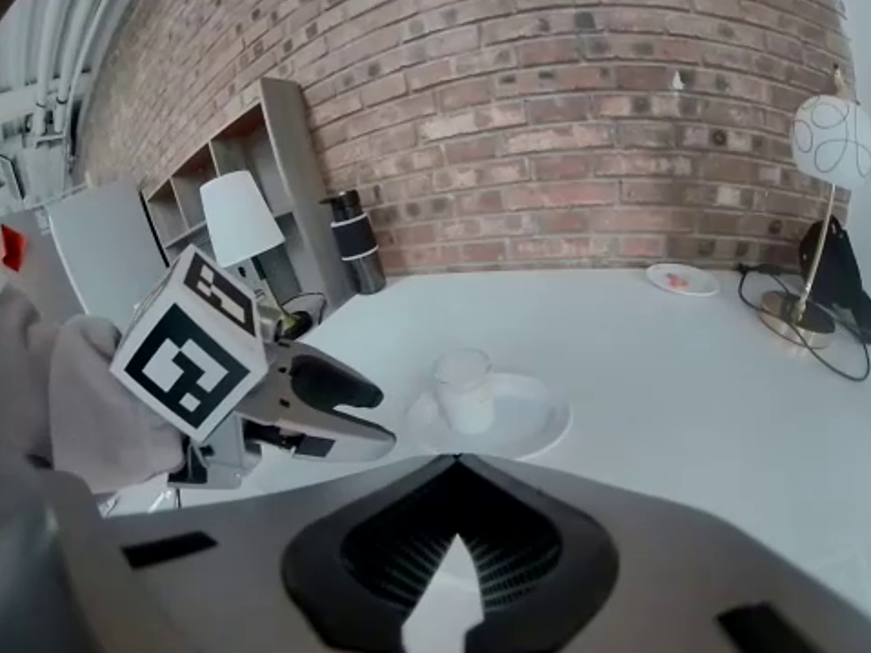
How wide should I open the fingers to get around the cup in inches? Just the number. 2.2
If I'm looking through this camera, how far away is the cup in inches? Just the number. 10.0
